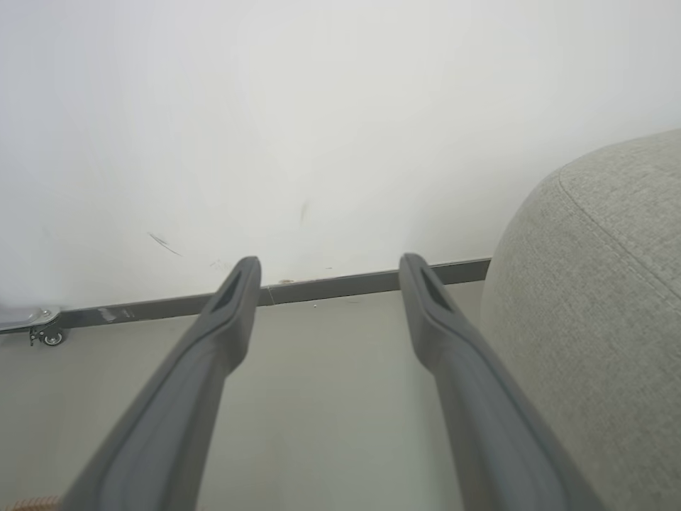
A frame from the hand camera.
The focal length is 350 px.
**I want to know how far the small caster at pixel x=50, y=338 is from the spot at x=598, y=426. [centimetres]**
The vector from the small caster at pixel x=50, y=338 to the spot at x=598, y=426 has a length of 93.8cm.

**what is distance of the small caster at pixel x=50, y=338 to the camera
[centimetres]**
The distance from the camera to the small caster at pixel x=50, y=338 is 71.0cm.

**Where along the depth axis is the seat at pixel x=638, y=297, counting from the camera (centimetres)?**
The seat at pixel x=638, y=297 sits 18.3cm from the camera.

**I want to know how far the spot at x=464, y=273 is from the camera. [centimetres]**
Measured from the camera, the spot at x=464, y=273 is 67.8cm away.

**What's the camera depth reading for the spot at x=44, y=84 (centimetres)?**
The spot at x=44, y=84 is at a depth of 48.5cm.

**distance camera the dark skirting strip at pixel x=340, y=284
[centimetres]**
By my estimate, the dark skirting strip at pixel x=340, y=284 is 69.2cm from the camera.

**From where this photo was taken, how far away is the spot at x=140, y=86 (centimetres)?**
From the viewpoint of this photo, the spot at x=140, y=86 is 48.8cm away.

